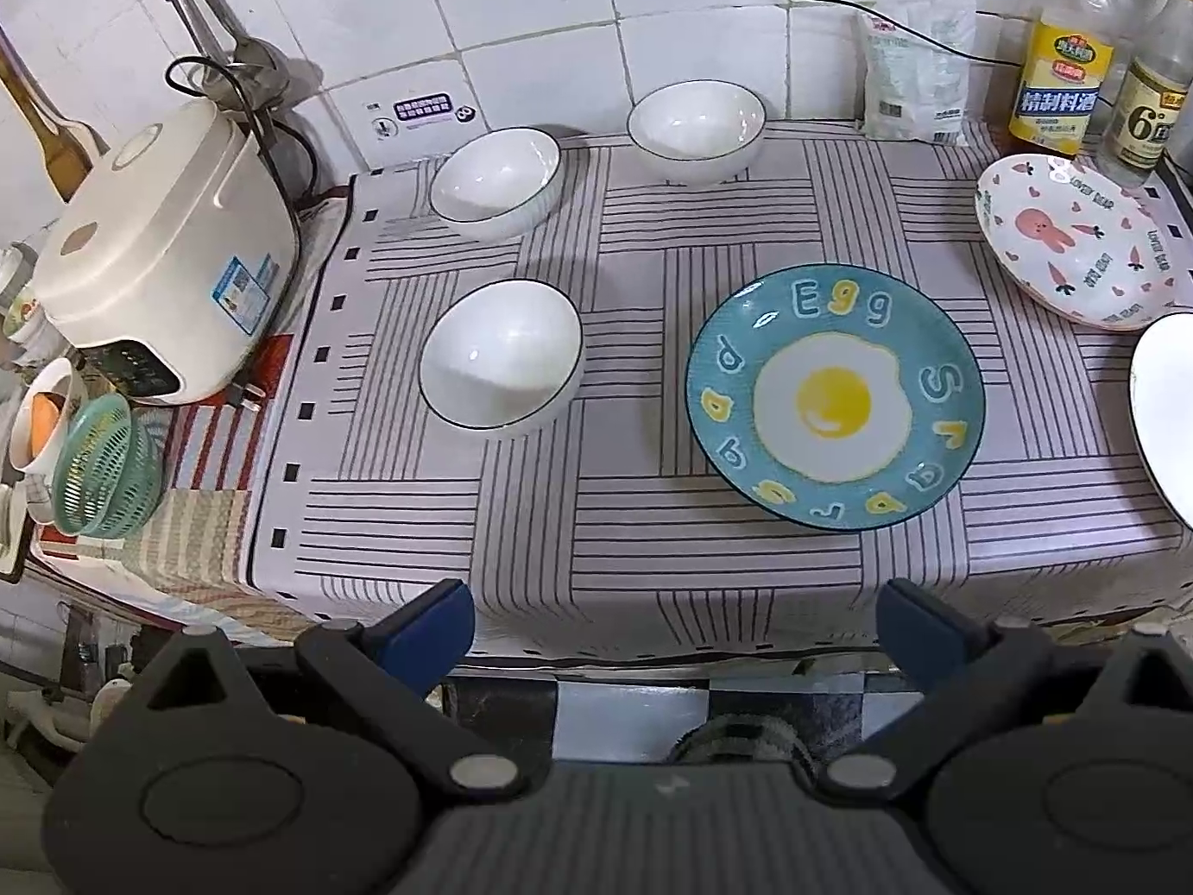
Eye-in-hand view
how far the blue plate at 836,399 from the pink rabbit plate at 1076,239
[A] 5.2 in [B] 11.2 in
B

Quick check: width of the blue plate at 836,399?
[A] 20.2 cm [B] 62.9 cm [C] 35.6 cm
A

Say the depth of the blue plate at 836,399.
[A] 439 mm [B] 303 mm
A

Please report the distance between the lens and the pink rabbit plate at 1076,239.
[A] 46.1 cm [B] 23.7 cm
A

